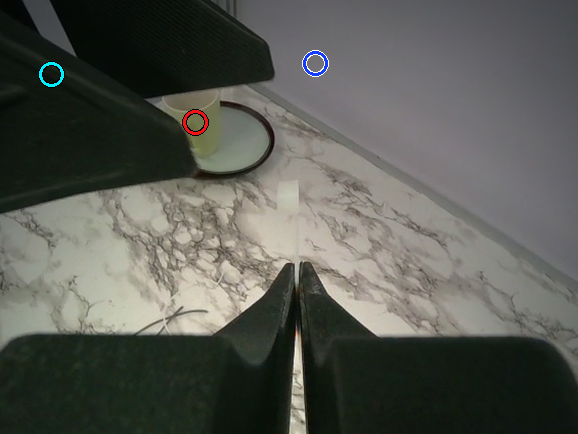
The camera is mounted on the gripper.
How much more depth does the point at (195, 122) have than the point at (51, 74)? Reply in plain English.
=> The extra depth of the point at (195, 122) over the point at (51, 74) is 19.9 inches.
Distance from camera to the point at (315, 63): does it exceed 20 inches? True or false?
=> True
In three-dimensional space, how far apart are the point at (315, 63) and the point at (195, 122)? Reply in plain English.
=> As the crow flies, the point at (315, 63) to the point at (195, 122) is 11.5 inches.
